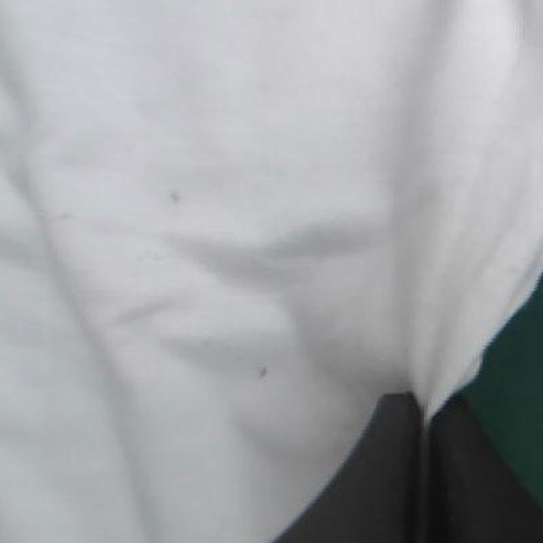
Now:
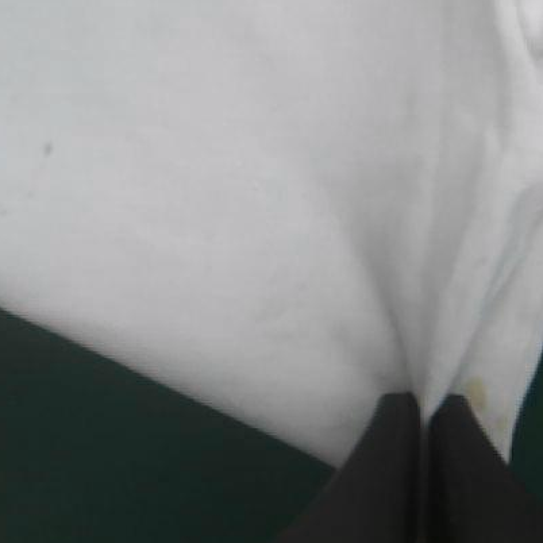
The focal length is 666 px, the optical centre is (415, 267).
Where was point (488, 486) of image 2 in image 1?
on the gripper
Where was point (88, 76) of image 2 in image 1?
out of view
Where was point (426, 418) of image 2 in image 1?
on the gripper
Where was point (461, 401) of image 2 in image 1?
on the gripper
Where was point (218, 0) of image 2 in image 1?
out of view
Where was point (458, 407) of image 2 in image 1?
on the gripper
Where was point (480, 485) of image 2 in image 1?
on the gripper
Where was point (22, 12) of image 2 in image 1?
out of view
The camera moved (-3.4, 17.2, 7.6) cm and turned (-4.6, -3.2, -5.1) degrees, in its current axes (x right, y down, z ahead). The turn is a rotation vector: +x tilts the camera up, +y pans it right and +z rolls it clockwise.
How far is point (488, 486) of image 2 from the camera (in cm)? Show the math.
Match in image 1: it moves with the camera, so can't triangulate
Depth ~ 8.7 cm
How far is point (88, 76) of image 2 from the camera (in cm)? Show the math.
Match in image 1: out of view, so can't triangulate
Depth ~ 13.9 cm
